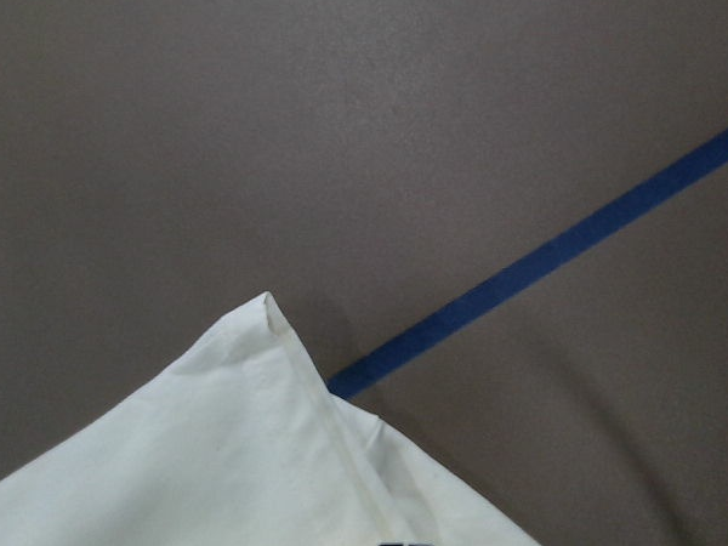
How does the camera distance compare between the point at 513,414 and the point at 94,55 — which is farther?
the point at 94,55

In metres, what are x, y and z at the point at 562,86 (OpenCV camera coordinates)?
(0.074, -0.070, 0.212)

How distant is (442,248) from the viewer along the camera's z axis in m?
0.207

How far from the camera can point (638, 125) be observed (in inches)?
8.16

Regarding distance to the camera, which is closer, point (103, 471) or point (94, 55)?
point (103, 471)

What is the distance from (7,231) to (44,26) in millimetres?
89

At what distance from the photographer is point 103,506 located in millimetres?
197

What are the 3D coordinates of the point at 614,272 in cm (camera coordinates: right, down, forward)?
(8.9, 0.0, 20.0)

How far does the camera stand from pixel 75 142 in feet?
0.742

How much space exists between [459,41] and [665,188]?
94mm

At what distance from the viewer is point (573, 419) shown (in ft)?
0.637

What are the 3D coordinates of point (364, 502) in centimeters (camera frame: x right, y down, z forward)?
(0.0, 7.5, 18.4)

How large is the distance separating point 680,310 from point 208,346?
0.550 feet

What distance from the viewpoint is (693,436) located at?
0.190 meters

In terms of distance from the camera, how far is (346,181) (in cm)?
21.4

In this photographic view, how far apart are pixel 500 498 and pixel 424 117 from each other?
141 millimetres

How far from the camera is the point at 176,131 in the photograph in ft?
0.732

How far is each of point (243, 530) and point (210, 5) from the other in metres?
0.203

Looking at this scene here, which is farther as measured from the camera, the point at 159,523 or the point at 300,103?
the point at 300,103

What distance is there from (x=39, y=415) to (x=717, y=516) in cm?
24.3

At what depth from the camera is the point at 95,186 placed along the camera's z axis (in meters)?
0.223
